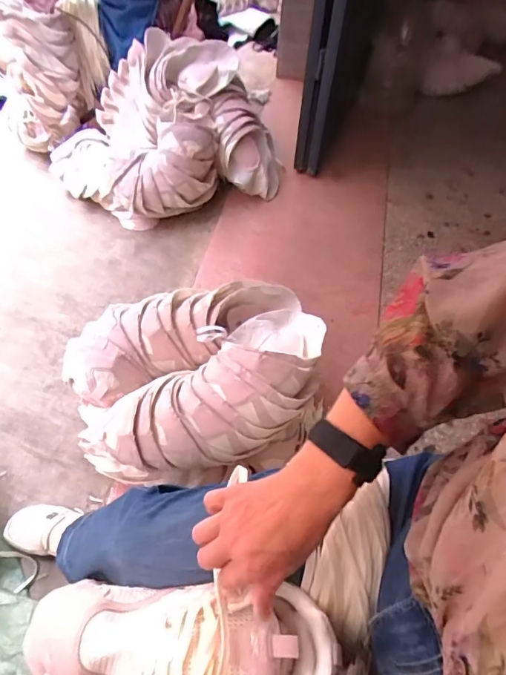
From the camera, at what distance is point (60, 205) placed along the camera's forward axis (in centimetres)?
148.4

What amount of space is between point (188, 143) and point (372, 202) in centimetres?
62.3

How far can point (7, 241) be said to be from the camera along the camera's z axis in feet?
4.598

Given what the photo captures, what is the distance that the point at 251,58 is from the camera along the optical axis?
2306mm

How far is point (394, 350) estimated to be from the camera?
0.339 metres

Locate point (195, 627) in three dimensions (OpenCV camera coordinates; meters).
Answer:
(-0.049, 0.245, 0.373)

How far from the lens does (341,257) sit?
1.323m

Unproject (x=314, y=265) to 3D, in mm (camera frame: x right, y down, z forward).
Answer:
(180, -213, 1302)

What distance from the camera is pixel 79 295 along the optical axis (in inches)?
48.86

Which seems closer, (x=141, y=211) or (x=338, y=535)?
(x=338, y=535)

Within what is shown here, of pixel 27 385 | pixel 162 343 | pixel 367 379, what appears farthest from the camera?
pixel 27 385

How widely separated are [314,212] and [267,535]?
4.010 ft

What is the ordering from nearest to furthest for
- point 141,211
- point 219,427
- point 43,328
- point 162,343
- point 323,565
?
1. point 323,565
2. point 219,427
3. point 162,343
4. point 43,328
5. point 141,211

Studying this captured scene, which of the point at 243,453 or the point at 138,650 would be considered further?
the point at 243,453

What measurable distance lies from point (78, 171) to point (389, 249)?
3.235 ft

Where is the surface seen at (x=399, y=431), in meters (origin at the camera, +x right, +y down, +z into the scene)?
(0.113, 0.072, 0.341)

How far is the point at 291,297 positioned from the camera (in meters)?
0.973

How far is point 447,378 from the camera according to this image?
1.077ft

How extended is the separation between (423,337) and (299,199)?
122.0 centimetres

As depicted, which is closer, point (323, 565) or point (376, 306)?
point (323, 565)

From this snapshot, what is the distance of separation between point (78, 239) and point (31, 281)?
0.610ft

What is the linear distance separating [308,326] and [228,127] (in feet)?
2.591

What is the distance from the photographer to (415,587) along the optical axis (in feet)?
1.016
